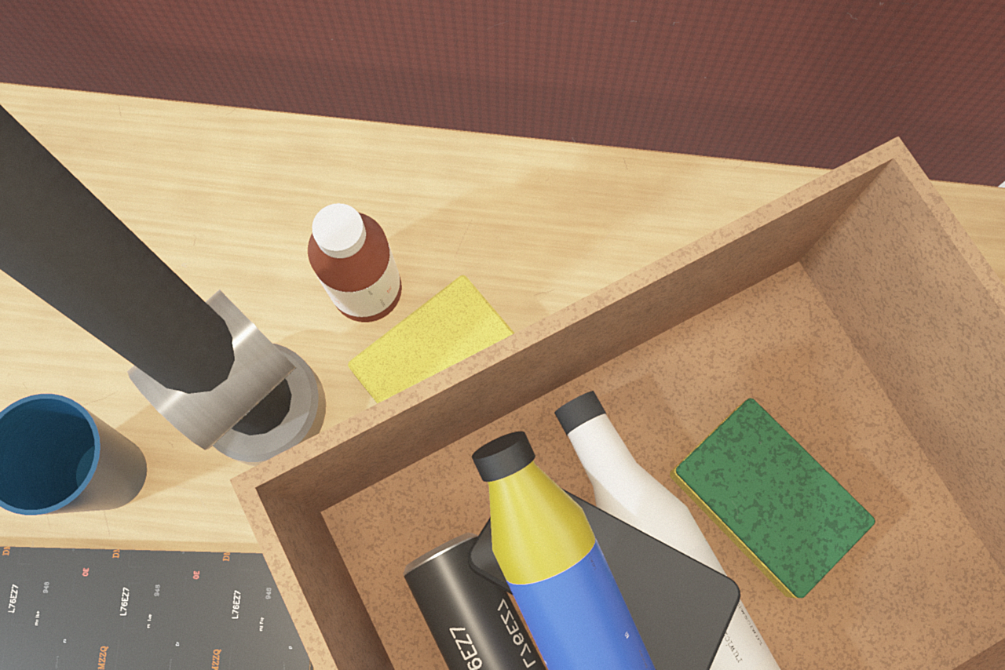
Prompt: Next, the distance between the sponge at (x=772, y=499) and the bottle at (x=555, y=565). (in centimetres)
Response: About 20.4 cm

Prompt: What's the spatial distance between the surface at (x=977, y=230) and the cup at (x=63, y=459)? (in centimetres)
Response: About 66.1 cm

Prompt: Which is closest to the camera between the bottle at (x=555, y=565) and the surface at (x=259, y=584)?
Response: The bottle at (x=555, y=565)

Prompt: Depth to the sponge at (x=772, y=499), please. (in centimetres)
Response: About 58.7 cm

